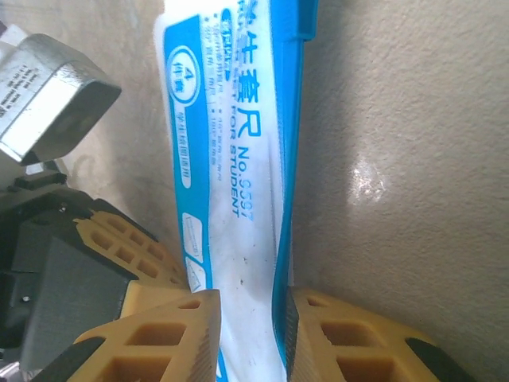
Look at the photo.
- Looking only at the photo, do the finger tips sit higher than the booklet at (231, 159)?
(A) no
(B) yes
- (A) no
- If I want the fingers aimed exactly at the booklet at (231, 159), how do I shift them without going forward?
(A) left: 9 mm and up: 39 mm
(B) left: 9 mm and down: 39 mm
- (A) left: 9 mm and up: 39 mm
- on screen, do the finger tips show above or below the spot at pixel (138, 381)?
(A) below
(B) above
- (B) above
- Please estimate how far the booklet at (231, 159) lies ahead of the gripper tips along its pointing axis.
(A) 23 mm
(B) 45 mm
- (A) 23 mm
